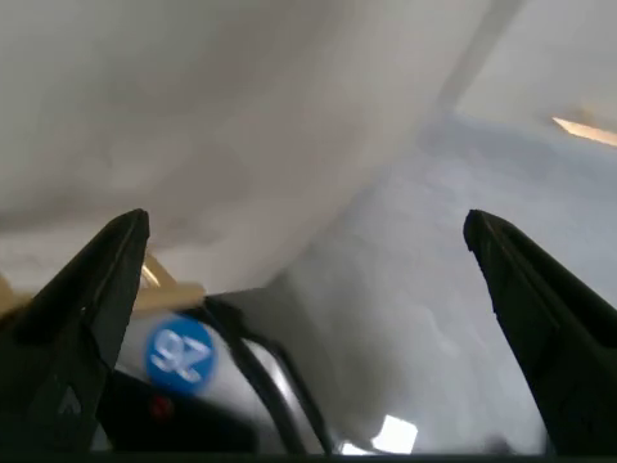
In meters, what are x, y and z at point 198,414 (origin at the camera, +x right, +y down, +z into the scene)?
(-0.147, 0.244, 0.551)

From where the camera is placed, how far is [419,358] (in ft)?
2.542

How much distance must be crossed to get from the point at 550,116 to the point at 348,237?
0.365 meters

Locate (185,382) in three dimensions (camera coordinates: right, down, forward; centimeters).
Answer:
(-16.5, 20.2, 55.2)

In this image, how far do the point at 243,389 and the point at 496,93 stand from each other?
519mm

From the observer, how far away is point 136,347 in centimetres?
55.5

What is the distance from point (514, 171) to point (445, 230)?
15.7 cm

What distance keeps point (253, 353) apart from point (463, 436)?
450 millimetres

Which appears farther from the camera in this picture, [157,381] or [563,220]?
[563,220]

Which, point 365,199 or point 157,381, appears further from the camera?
point 365,199

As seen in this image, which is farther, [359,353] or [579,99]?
[359,353]

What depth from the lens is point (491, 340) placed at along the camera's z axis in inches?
30.38

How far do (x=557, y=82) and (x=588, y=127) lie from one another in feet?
0.380

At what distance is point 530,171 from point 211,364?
0.630 metres

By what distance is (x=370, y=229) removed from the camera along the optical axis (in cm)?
79.3

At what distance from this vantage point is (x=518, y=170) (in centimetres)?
77.0

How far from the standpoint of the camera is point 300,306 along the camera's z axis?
0.792 metres

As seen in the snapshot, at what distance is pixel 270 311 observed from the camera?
0.795 metres

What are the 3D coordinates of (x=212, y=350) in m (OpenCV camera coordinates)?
(-0.127, 0.157, 0.547)

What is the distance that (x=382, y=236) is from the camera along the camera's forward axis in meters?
0.792

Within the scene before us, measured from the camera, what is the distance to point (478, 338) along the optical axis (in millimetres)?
773
